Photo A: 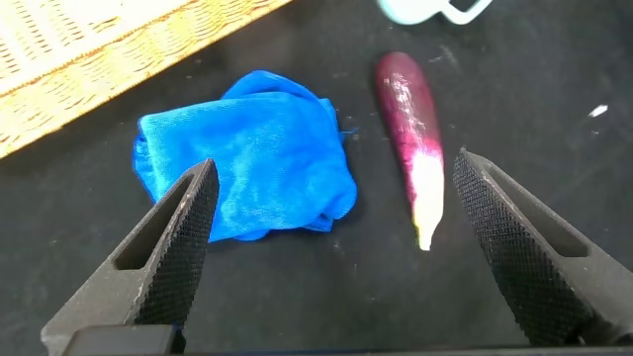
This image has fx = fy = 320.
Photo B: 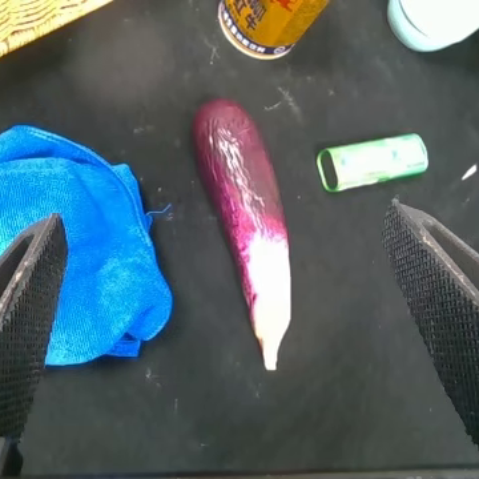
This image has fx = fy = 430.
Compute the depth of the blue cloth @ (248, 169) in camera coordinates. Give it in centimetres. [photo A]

approx. 23.2 cm

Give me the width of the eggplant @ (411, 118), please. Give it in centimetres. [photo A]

approx. 3.5 cm

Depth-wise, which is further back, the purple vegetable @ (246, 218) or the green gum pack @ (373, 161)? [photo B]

the green gum pack

